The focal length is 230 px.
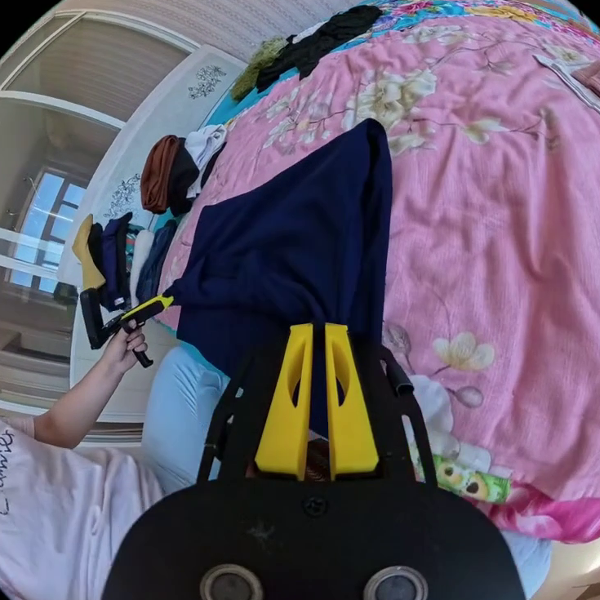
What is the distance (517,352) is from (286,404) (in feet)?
0.439

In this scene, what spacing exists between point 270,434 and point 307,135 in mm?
412

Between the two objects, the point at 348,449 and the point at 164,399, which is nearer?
the point at 348,449

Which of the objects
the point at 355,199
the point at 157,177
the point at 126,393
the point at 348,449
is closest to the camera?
the point at 348,449

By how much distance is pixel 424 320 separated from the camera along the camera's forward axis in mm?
138

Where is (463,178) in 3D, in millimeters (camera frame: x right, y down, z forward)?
(122, -97, 135)

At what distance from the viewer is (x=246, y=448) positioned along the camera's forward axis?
0.191 feet

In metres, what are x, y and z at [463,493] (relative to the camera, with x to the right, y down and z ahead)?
(0.118, 0.137, 0.099)

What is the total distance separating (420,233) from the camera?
15.6 cm

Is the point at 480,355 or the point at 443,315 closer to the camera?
the point at 480,355

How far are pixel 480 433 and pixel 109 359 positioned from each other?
0.507 metres

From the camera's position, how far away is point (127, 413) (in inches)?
40.33

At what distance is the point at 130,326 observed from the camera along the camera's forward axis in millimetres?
338

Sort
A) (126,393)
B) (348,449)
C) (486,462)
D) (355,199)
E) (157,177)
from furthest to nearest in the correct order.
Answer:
1. (126,393)
2. (157,177)
3. (355,199)
4. (486,462)
5. (348,449)

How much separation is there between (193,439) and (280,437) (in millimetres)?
395

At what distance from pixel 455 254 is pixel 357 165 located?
0.110m

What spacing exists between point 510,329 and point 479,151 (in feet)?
0.462

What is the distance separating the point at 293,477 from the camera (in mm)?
52

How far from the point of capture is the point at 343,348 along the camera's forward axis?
0.096m

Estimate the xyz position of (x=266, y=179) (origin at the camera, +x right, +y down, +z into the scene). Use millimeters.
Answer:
(-57, -204, 360)

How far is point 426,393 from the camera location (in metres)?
0.126

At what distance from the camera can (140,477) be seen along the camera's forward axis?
206mm

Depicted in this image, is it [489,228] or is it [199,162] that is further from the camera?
[199,162]
